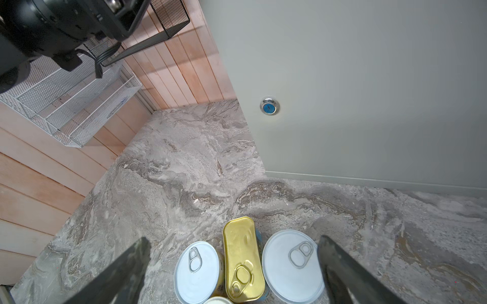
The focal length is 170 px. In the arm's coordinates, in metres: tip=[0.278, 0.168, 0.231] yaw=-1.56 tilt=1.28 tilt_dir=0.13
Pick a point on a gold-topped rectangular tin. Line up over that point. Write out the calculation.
Gold-topped rectangular tin: at (242, 258)
Spot straight below the gripper: (283, 289)
Error right in the picture ≈ -0.053 m
Error up in the picture ≈ 0.040 m
Picture right, in the arm's axes = (cos(yaw), sin(yaw)) = (cos(-1.56), sin(-1.56)) = (0.011, -1.000)
Picture up, in the arm's axes = (-sin(yaw), cos(yaw)) = (1.000, 0.011)
Move = error right × picture right + error up × picture up = -0.053 × (0.011, -1.000) + 0.040 × (1.000, 0.011) = (0.039, 0.053) m
Target = tip + move = (0.278, 0.168) + (0.039, 0.053) = (0.317, 0.221) m
Distance to move = √(0.039² + 0.053²) = 0.066 m
Already lined up (within 0.02 m)? 0.066 ≥ 0.02, so no
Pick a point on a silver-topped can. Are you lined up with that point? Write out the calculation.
Silver-topped can: at (292, 265)
Spot straight below the gripper: (283, 289)
Error right in the picture ≈ 0.015 m
Error up in the picture ≈ 0.022 m
Picture right, in the arm's axes = (cos(yaw), sin(yaw)) = (cos(-1.56), sin(-1.56)) = (0.011, -1.000)
Picture up, in the arm's axes = (-sin(yaw), cos(yaw)) = (1.000, 0.011)
Move = error right × picture right + error up × picture up = 0.015 × (0.011, -1.000) + 0.022 × (1.000, 0.011) = (0.022, -0.015) m
Target = tip + move = (0.278, 0.168) + (0.022, -0.015) = (0.300, 0.153) m
Distance to move = √(0.022² + (-0.015)²) = 0.027 m
Lined up (within 0.02 m)? 0.027 ≥ 0.02, so no
